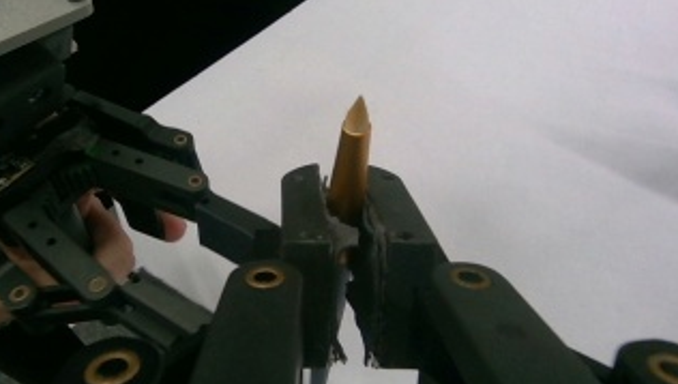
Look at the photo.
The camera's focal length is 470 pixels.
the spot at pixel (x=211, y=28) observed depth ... 35.6 inches
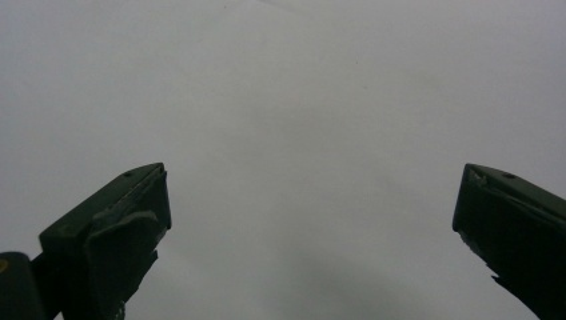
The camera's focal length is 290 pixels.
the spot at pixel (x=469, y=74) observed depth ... 9.0 inches
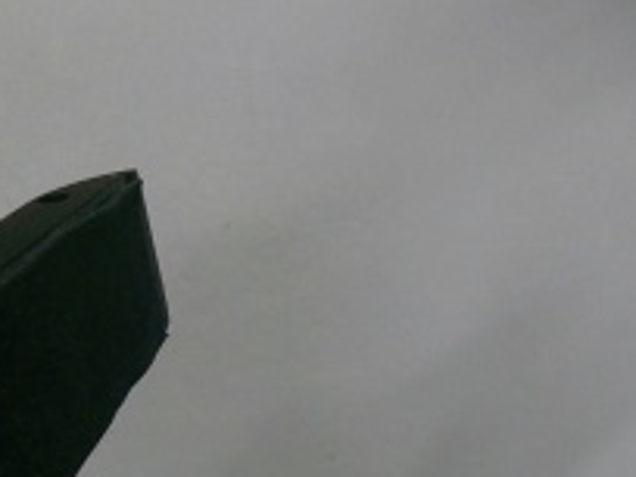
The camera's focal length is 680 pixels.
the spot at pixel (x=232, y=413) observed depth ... 6.9 inches
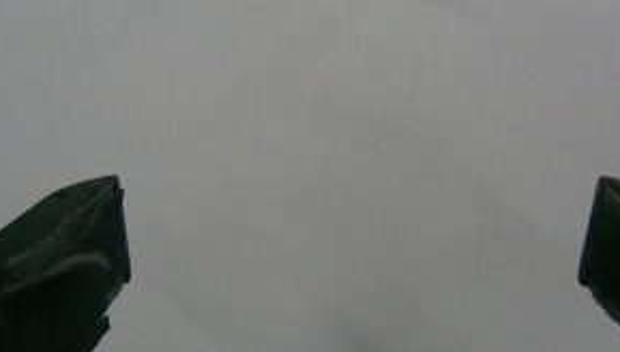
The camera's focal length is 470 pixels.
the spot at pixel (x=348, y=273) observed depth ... 6.7 inches
